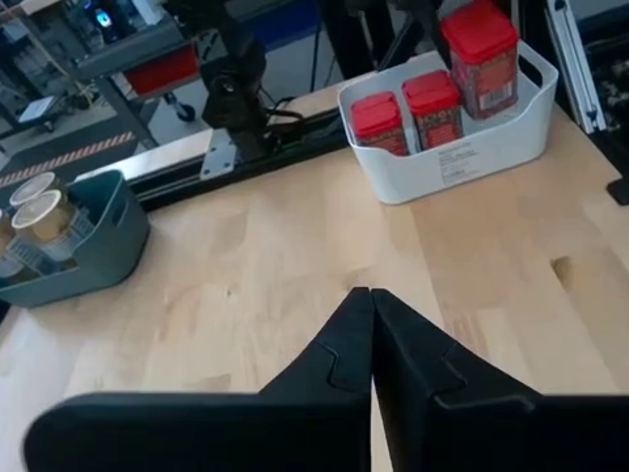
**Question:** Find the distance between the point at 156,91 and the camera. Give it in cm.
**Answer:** The point at 156,91 sits about 223 cm away.

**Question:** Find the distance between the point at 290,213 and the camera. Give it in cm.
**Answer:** The point at 290,213 sits about 50 cm away.

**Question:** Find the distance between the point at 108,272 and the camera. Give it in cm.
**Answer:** The point at 108,272 sits about 50 cm away.

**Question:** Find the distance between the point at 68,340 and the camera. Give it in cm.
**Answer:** The point at 68,340 sits about 48 cm away.

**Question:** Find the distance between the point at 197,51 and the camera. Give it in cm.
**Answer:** The point at 197,51 sits about 47 cm away.

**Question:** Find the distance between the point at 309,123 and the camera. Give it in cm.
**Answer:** The point at 309,123 sits about 57 cm away.

